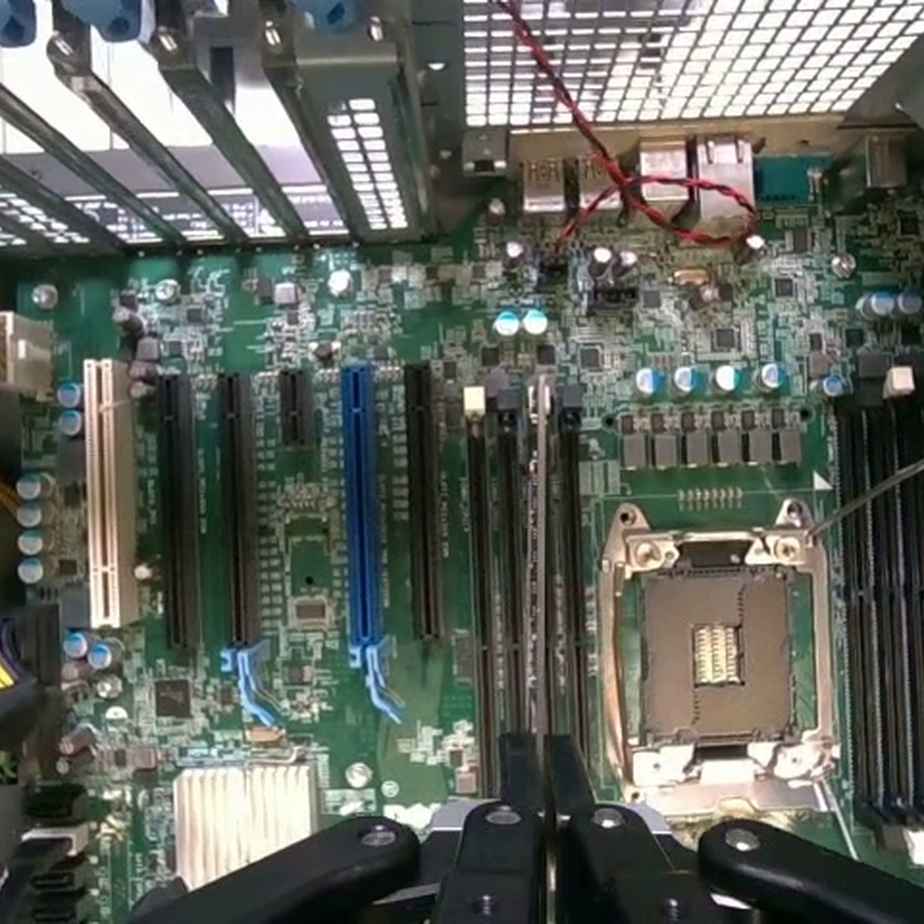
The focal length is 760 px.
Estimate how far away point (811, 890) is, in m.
0.08
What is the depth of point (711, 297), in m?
0.24
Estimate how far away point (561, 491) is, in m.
0.25
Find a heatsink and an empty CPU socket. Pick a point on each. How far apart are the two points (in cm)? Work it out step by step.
Heatsink: pixel (239, 819), depth ~ 24.5 cm
Empty CPU socket: pixel (713, 645), depth ~ 25.4 cm
Offset in the image plane ~ 16.6 cm
Depth offset = 25.4 - 24.5 = 0.9 cm
Total distance = sqrt(offset in the image plane**2 + depth offset**2) = sqrt(16.6**2 + 0.9**2) = 16.6 cm
